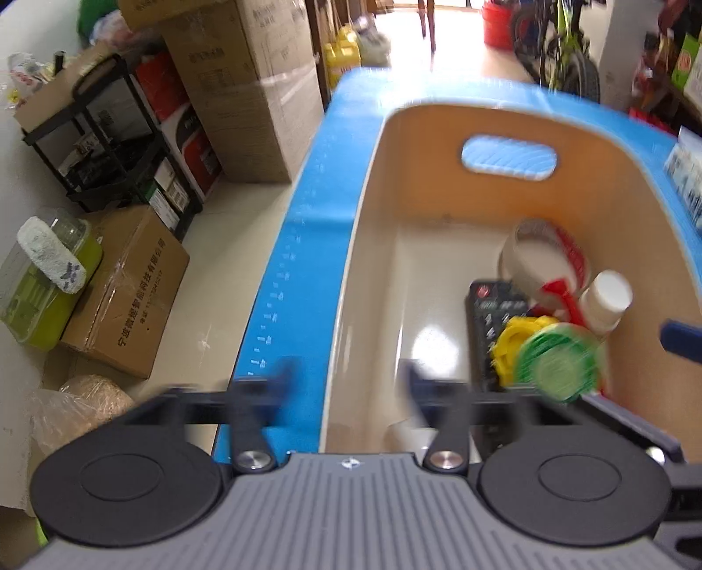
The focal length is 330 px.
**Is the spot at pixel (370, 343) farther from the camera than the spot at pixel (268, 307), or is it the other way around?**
the spot at pixel (268, 307)

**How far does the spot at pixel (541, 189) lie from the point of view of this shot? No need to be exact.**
23 cm

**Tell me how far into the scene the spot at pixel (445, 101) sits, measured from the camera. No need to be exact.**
20 cm

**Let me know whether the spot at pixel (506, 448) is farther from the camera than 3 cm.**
yes

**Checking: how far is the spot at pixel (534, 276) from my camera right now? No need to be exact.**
21 cm

